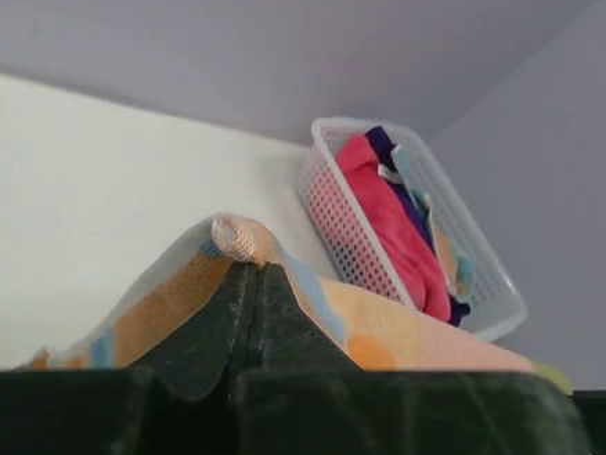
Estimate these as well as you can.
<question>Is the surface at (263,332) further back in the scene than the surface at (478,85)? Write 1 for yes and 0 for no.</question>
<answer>0</answer>
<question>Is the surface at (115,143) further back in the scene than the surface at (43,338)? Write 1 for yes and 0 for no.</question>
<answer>1</answer>
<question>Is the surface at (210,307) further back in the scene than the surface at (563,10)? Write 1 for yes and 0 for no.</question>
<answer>0</answer>
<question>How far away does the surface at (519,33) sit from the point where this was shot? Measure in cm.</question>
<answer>77.9</answer>
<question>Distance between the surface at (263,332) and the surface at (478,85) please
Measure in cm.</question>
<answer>85.6</answer>
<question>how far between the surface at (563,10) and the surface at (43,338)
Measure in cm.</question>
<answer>77.5</answer>
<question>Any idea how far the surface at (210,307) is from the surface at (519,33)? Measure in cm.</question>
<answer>80.4</answer>
